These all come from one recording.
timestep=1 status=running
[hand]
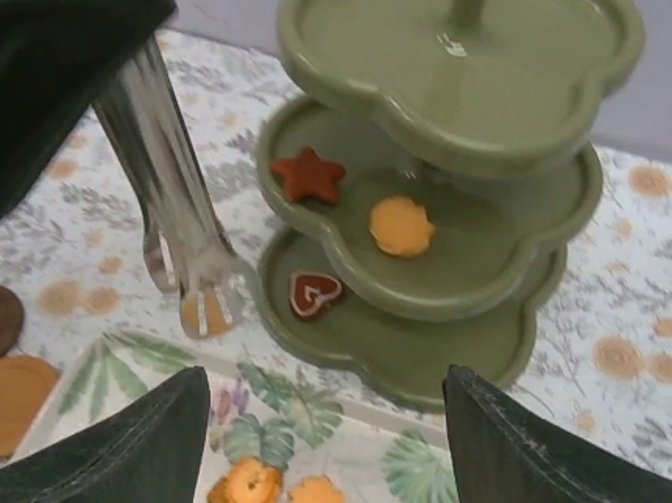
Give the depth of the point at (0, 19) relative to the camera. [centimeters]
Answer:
13.9 cm.
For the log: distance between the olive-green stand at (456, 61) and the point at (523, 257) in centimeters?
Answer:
13.2 cm.
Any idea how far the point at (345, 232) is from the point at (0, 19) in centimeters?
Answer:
28.4 cm.
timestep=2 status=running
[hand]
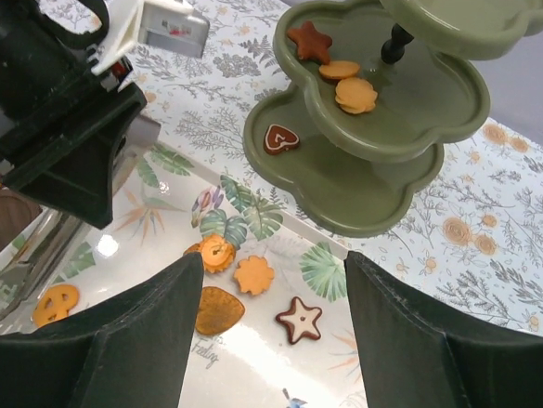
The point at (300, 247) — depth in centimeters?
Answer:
43.3 cm.
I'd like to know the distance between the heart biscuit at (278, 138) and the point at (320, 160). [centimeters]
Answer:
6.4 cm.
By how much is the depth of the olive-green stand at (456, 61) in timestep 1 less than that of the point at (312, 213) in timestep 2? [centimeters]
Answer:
11.1 cm.
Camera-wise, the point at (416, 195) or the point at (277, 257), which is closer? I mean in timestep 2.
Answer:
The point at (277, 257).
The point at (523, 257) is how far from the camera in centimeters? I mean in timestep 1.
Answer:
39.6 cm.
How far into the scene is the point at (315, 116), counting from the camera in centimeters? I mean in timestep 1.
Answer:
47.4 cm.
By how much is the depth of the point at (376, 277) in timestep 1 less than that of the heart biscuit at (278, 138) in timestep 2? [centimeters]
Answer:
11.1 cm.
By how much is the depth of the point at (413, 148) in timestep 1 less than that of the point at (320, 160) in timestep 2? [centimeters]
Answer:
19.2 cm.
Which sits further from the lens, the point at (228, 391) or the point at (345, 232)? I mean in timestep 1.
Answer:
The point at (228, 391).
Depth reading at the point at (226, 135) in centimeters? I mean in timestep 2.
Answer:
50.4 cm.
